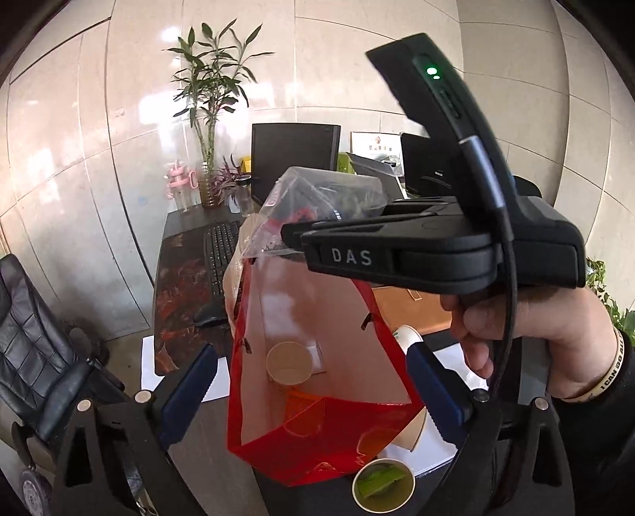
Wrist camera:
At which pixel can you see a paper cup, and how far away, in centimetres? Answer in JSON. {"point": [287, 363], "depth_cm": 35}
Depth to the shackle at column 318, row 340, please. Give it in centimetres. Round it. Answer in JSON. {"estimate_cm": null}
